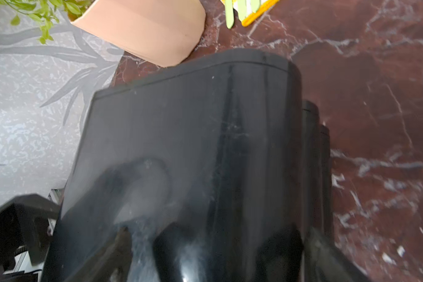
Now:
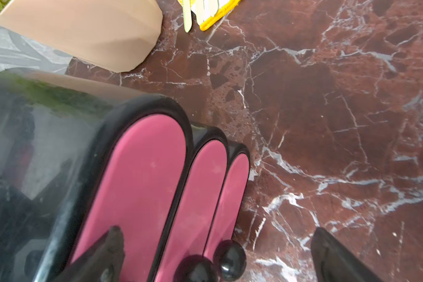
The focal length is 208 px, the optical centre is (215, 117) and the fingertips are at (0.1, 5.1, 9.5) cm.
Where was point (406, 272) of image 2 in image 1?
out of view
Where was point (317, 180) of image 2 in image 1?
[359, 163]
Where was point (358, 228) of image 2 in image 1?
[401, 209]
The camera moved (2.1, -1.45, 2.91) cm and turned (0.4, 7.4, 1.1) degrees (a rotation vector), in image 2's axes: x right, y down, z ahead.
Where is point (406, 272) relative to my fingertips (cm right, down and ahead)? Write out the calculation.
Same point in image 1: out of view, so can't triangulate
Depth by eye ≈ 16.0 cm
Right of the camera ≈ 14.8 cm
Down from the camera ≈ 11.1 cm
From the fingertips = (right, down, depth) - fingertips = (14.8, 11.1, 16.0) - (0.1, 5.1, 9.5) = (14.7, 6.0, 6.5) cm
Between the fingers? no
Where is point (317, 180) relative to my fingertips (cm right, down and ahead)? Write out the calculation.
Same point in image 1: (359, 163)
Lens distortion: small
Corrected for the turn = (359, 163) rotated by (-0.4, -7.4, -1.1) degrees = (323, 159)
Disparity in y = 159 - 180 = -21 px
Pixels from centre = 159 - 117 = 42 px
Depth = (focal length · move down - pixels from centre · move ahead) / disparity = (208 · (-1.45) - 42 · 2.91) / (-21) = (-301.6 - 122.22) / (-21) = -423.82 / (-21) = 20.2 cm
Right of the camera ≈ 10.0 cm
Down from the camera ≈ 5.7 cm
From the fingertips = (right, down, depth) - fingertips = (10.0, 5.7, 20.2) - (0.1, 5.1, 9.5) = (9.9, 0.6, 10.7) cm
Between the fingers? no
